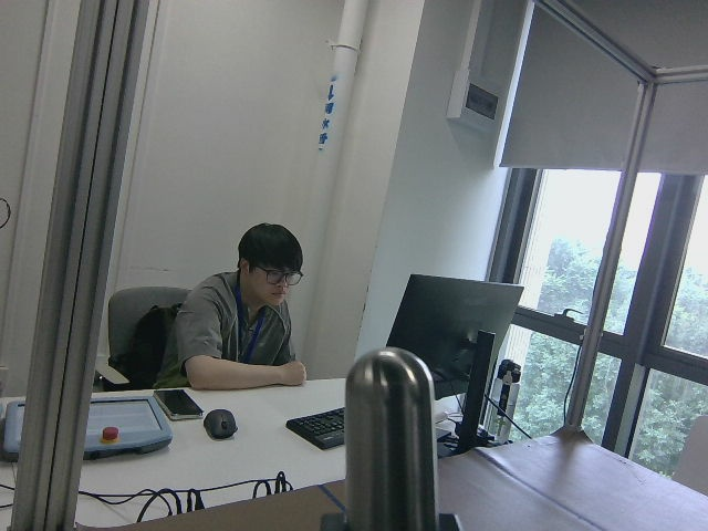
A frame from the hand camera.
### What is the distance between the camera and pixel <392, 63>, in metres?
about 2.457 m

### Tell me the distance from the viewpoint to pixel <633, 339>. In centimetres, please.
about 250.3 cm

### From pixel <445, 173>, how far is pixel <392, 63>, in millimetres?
about 600 mm

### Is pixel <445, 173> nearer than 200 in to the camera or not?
yes

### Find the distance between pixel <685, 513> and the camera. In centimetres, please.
about 97.7 cm

